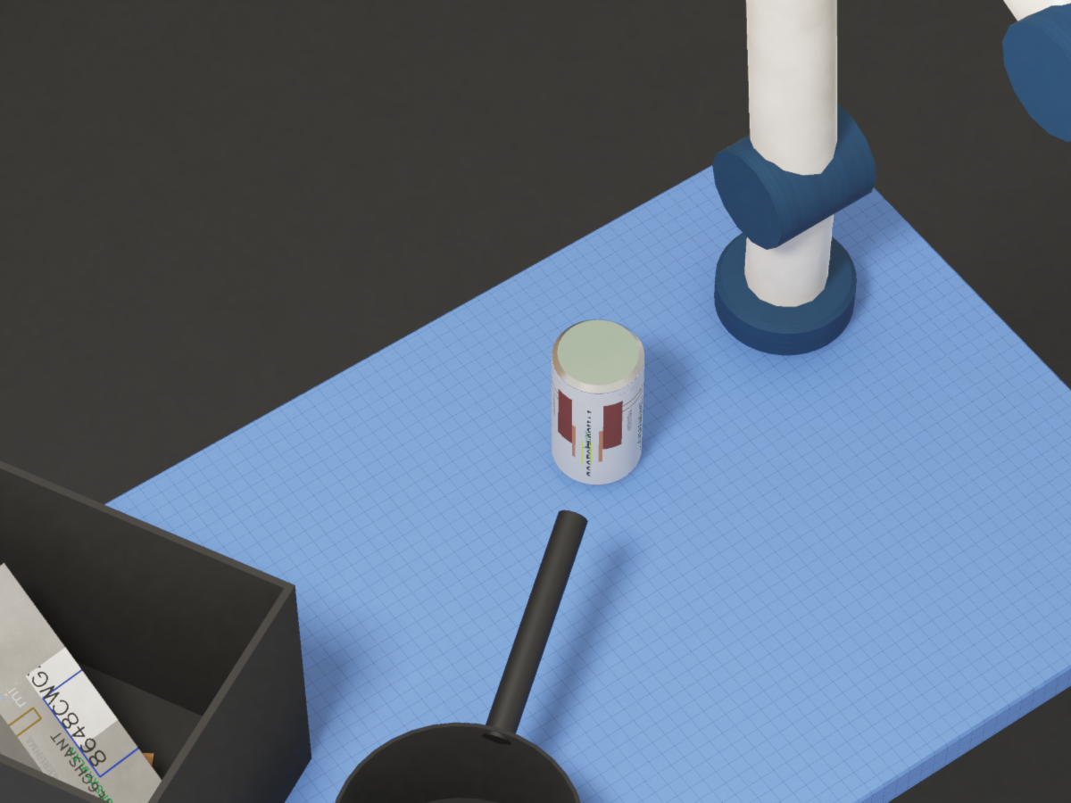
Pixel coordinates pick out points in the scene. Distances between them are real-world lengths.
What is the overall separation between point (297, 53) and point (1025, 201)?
2.657 feet

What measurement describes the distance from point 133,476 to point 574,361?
1273 mm

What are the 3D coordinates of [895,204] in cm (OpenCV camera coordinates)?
(38.3, -20.9, 418.5)

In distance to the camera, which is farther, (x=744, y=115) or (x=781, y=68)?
(x=744, y=115)

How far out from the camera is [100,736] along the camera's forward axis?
262.3 cm

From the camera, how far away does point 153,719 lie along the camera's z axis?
2.755 m

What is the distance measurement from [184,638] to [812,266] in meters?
0.557

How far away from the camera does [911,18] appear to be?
4340mm

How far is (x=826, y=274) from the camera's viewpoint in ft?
9.600

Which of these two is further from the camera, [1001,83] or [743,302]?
[1001,83]

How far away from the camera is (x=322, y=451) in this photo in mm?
2893

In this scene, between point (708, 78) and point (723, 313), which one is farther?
point (708, 78)

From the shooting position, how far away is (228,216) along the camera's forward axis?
164.51 inches

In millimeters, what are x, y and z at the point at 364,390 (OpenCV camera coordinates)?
(-127, -8, 2925)

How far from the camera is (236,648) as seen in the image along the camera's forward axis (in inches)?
104.50

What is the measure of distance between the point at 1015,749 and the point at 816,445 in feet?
3.213

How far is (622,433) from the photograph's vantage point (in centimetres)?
282.5
